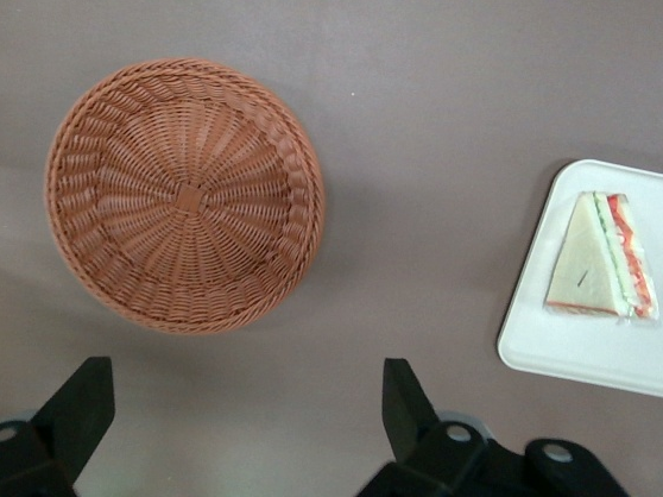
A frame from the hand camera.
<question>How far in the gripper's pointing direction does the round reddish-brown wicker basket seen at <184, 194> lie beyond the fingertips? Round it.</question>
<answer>36 centimetres</answer>
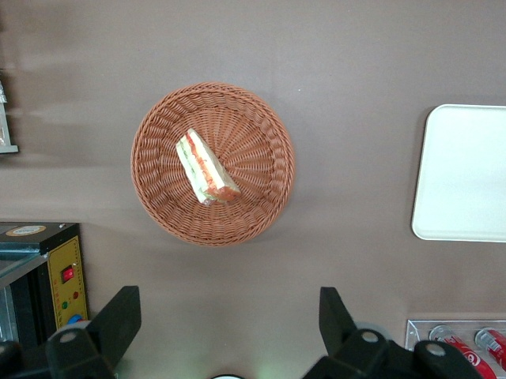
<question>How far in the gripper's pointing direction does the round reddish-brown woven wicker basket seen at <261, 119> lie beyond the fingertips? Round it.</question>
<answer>41 centimetres</answer>
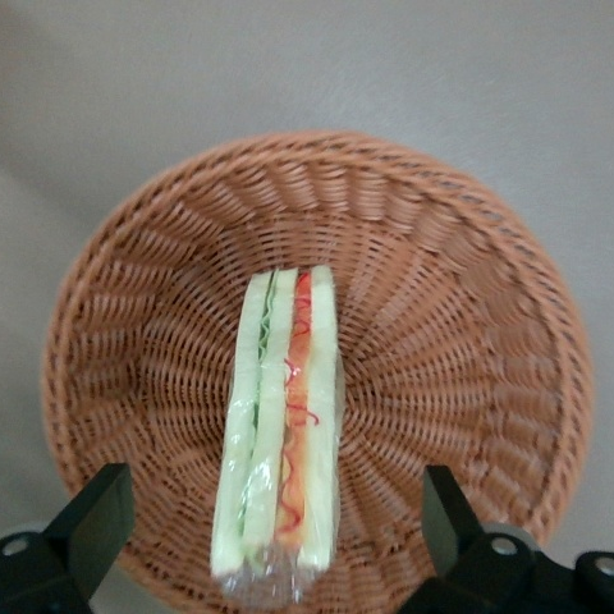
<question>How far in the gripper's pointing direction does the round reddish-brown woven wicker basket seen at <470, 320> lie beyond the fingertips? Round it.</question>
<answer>13 centimetres</answer>
